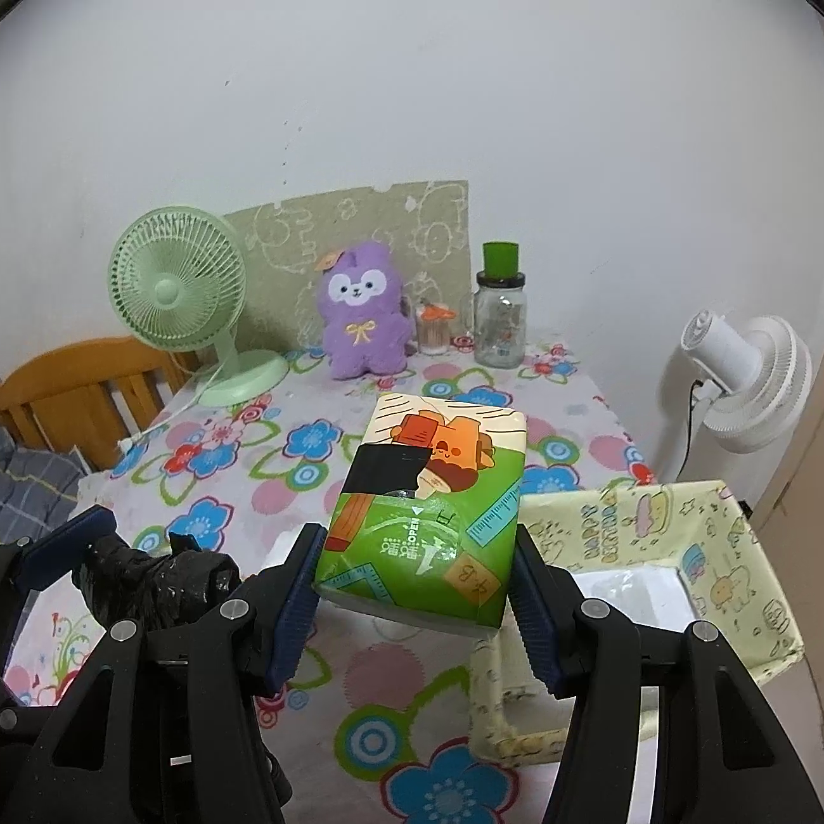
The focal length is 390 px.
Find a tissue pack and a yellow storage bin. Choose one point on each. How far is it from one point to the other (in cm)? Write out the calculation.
Tissue pack: at (431, 508), depth ≈ 10.7 cm
Yellow storage bin: at (729, 540), depth ≈ 20.1 cm
Difference in the image plane ≈ 22.4 cm
Depth difference = 20.1 - 10.7 = 9.4 cm
Total distance = √(difference in the image plane² + depth difference²) = √(22.4² + 9.4²) = 24.3 cm
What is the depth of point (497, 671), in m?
0.15
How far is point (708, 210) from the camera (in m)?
0.51
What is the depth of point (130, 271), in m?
0.39
